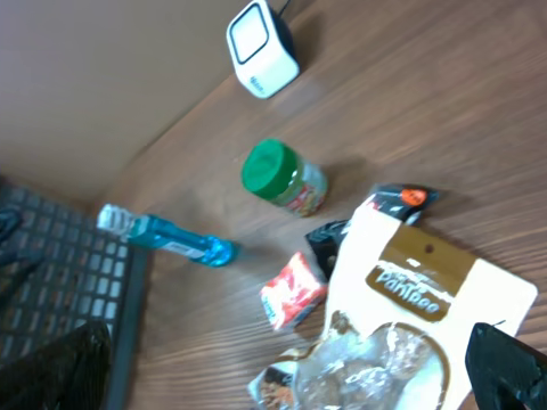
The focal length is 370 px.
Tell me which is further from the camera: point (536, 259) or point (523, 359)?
point (536, 259)

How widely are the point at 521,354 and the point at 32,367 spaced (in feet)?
0.311

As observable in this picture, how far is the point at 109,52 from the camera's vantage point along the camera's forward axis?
0.717 metres

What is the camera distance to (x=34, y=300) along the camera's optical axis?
1.756 ft

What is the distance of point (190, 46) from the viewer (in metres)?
0.708

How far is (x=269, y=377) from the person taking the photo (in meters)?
0.350

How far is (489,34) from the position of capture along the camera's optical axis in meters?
0.360

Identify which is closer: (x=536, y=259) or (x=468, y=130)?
(x=536, y=259)

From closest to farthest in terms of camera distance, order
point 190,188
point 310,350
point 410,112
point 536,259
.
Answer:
point 536,259, point 310,350, point 410,112, point 190,188

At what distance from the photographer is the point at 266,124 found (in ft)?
1.932

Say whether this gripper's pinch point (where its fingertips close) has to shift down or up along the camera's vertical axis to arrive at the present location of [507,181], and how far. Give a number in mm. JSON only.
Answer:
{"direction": "up", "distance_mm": 54}

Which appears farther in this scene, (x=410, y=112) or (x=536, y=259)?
(x=410, y=112)

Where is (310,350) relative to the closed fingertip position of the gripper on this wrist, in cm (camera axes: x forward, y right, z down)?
(27.0, 3.3, 11.0)

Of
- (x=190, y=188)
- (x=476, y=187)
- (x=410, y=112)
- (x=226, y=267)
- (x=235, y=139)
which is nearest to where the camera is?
(x=476, y=187)

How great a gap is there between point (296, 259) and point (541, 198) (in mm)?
225

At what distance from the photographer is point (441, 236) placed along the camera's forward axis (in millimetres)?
320

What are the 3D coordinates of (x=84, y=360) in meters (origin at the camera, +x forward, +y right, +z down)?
(0.085, -0.043, 0.035)

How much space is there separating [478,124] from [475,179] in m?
0.056

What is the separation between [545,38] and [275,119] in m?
0.353

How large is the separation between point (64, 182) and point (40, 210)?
1.656 feet

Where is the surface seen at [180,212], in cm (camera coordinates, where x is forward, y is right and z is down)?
(68.3, -16.8, 1.4)

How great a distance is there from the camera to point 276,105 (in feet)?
1.926

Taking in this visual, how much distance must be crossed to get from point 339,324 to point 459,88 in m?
0.262

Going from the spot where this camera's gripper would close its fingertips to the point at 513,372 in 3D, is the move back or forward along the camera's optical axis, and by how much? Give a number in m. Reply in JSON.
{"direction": "back", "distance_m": 0.022}

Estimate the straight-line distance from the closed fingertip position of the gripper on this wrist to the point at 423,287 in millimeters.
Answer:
231

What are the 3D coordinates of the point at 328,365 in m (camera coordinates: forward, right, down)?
(0.337, 0.051, 0.147)

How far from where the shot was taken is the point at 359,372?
0.311 meters
